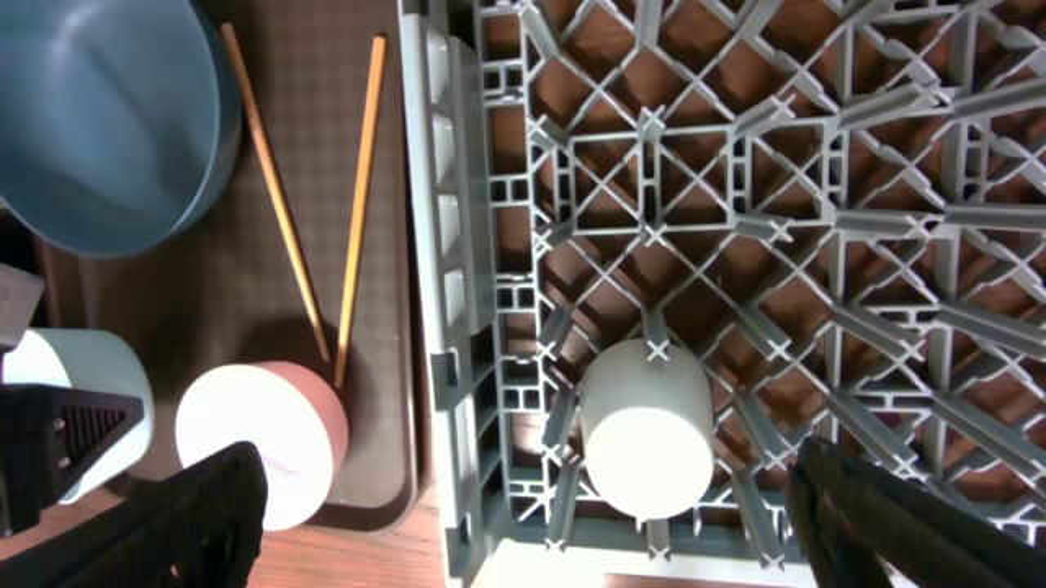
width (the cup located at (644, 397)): 60 millimetres
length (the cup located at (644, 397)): 88 millimetres
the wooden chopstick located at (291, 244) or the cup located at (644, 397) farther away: the wooden chopstick
